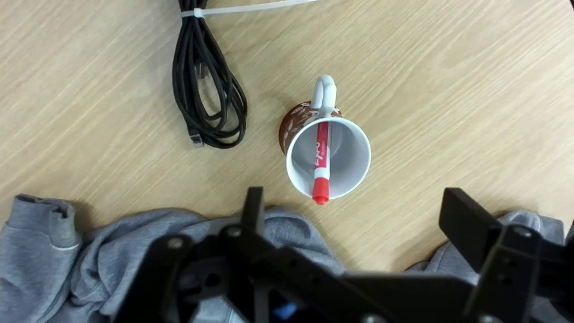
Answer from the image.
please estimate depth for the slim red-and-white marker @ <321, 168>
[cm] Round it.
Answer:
34 centimeters
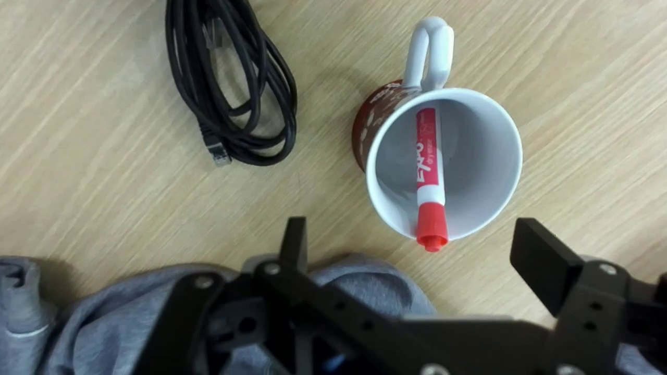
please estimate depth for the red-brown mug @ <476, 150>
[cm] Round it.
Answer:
27 centimeters
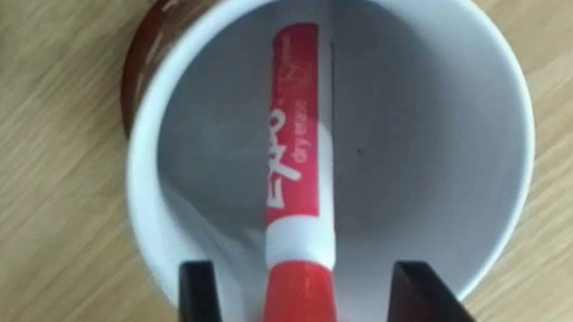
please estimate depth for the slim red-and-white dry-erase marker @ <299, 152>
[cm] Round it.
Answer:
19 centimeters
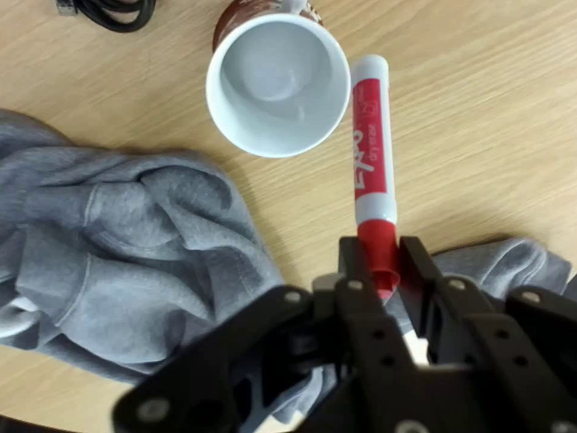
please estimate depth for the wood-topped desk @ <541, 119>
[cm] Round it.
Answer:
41 centimeters
